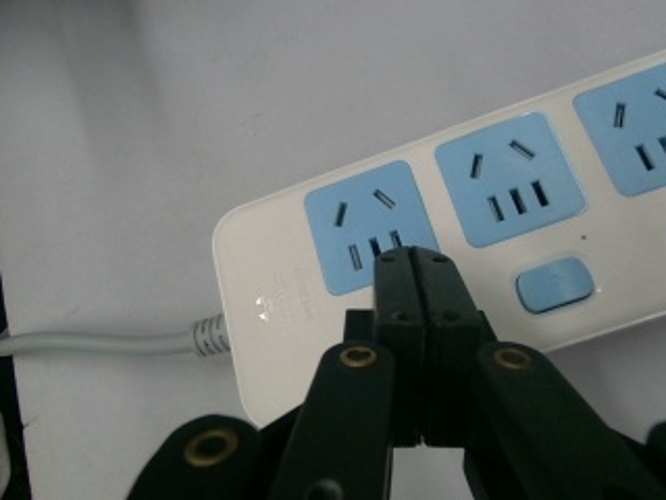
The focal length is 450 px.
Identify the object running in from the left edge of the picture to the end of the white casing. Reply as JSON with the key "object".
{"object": "grey power cable"}
Tell me whether point (161, 157) is closer to the camera than the power strip at (504, 196).
no
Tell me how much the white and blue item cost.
I can't tell its price from a photo.
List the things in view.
Power strip, grey cable, black gripper, pale surface
What distance is point (92, 69) from the camera at?
9 inches
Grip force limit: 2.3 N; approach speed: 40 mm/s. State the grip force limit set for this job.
The grip force limit is 2.3 N.
